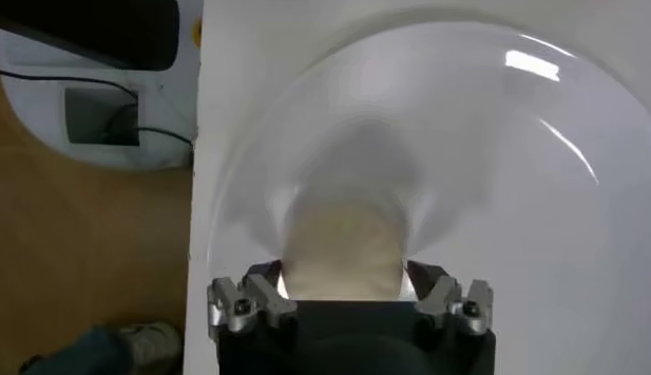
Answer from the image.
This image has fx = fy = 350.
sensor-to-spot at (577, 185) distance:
23.4 cm
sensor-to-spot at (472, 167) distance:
23.7 cm
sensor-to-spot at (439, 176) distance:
23.8 cm
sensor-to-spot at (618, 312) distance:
23.5 cm
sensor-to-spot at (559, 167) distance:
23.4 cm
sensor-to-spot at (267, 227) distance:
24.1 cm
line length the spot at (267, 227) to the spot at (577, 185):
21.6 cm
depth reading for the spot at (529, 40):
22.0 cm
